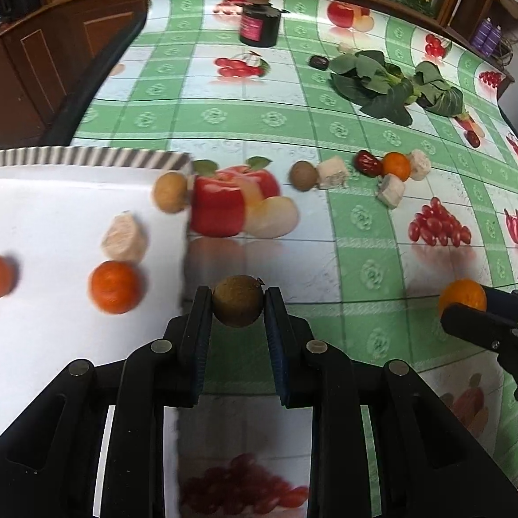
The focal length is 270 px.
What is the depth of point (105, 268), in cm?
14.7
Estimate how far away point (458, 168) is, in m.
0.251
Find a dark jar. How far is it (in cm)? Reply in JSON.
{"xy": [260, 17], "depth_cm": 28.1}
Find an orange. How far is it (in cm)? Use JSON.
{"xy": [396, 166], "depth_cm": 21.1}
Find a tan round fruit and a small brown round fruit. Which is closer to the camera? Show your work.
Tan round fruit: at (170, 192), depth ≈ 17.9 cm
Small brown round fruit: at (237, 300), depth ≈ 11.1 cm
Depths: 11.1 < 17.9
Closer to the camera: small brown round fruit
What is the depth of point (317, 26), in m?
0.358
